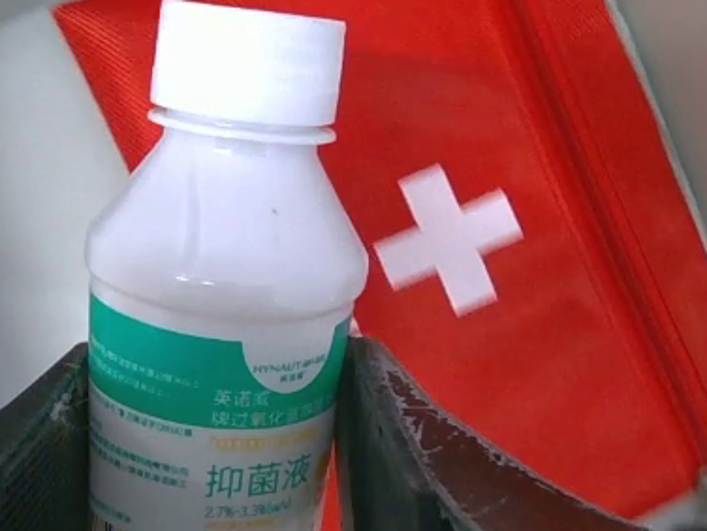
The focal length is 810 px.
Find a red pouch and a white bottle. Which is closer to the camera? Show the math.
Red pouch: at (544, 307), depth ≈ 20.8 cm
White bottle: at (228, 262), depth ≈ 11.4 cm
Depths: 11.4 < 20.8
Closer: white bottle
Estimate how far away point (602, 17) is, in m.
0.211
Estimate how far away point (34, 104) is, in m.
0.223
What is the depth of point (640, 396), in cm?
20.8
